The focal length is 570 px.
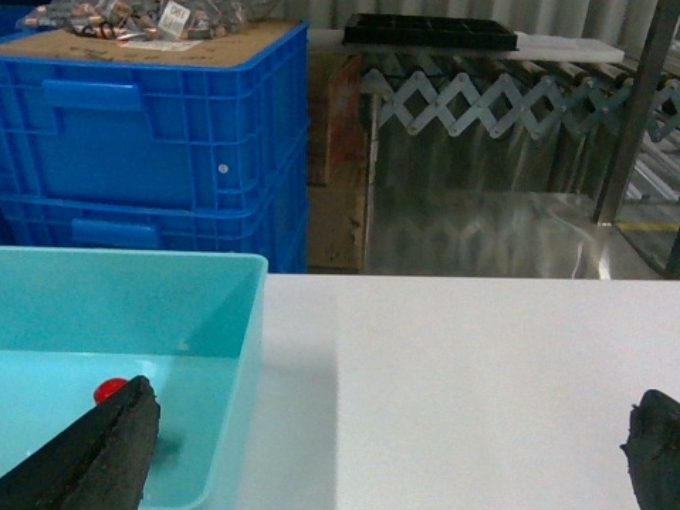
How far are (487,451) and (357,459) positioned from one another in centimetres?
9.9

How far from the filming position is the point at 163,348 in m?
0.483

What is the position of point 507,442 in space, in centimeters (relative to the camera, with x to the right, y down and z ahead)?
(12.8, 14.4, 43.0)

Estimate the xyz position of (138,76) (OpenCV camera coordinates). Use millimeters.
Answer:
(-204, -181, 581)

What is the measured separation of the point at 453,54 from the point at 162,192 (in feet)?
3.600

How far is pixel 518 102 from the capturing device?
1482 millimetres

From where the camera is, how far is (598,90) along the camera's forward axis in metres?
1.464

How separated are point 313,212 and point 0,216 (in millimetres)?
543

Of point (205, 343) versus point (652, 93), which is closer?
point (205, 343)

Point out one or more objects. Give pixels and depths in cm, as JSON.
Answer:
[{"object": "shiny metal rack", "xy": [638, 112], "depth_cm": 125.0}]

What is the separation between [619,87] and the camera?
1.480 meters

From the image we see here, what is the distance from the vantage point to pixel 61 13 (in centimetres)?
76.9

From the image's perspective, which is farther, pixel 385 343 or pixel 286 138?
pixel 286 138

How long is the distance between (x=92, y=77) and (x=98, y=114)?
38 mm

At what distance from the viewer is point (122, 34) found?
76.3 centimetres

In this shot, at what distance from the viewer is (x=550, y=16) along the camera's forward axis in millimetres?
1979

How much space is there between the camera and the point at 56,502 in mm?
68

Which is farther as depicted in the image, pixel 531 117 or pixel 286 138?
pixel 531 117
